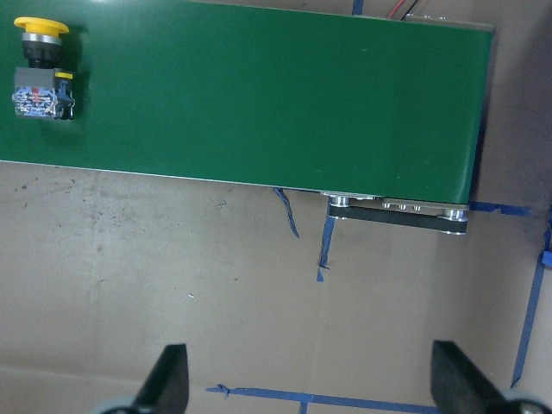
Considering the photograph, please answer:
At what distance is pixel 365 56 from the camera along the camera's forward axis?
1.140ft

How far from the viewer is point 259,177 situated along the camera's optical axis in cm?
35.9

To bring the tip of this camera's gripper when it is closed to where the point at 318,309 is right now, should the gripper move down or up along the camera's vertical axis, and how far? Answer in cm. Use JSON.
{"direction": "down", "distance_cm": 5.6}

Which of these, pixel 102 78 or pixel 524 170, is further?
pixel 524 170

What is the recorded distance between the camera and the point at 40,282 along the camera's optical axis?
0.443m

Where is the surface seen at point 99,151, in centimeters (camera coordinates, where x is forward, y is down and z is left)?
(35.7, -5.0, 15.8)

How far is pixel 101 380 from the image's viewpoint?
457mm

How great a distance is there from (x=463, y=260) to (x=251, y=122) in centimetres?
27.7

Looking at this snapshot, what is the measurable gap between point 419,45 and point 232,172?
19.6 centimetres

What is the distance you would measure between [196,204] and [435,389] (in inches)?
13.09

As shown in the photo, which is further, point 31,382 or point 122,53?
point 31,382

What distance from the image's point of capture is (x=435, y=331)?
17.72 inches

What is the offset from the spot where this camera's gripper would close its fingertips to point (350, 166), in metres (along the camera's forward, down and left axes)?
(0.198, -0.093, -0.053)

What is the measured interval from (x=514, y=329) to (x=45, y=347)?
0.530 meters

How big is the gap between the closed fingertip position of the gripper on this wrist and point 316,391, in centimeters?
33.7

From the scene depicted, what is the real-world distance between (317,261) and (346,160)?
0.132 metres

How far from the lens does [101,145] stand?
35.6cm

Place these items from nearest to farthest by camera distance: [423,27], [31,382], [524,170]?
[423,27], [524,170], [31,382]

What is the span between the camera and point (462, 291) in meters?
0.445

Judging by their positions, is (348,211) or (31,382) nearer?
(348,211)

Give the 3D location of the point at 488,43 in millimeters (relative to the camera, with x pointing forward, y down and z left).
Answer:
(346, -142, -183)

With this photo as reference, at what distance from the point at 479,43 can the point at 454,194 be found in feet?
0.432

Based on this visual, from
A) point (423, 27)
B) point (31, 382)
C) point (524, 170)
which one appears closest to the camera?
point (423, 27)

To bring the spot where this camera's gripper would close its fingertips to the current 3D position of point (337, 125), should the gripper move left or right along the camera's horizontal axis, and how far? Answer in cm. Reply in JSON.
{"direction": "right", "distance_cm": 4.1}

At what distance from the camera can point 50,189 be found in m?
0.431

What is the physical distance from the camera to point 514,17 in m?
0.409

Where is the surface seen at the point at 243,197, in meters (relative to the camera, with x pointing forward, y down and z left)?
(0.432, -0.010, 0.037)
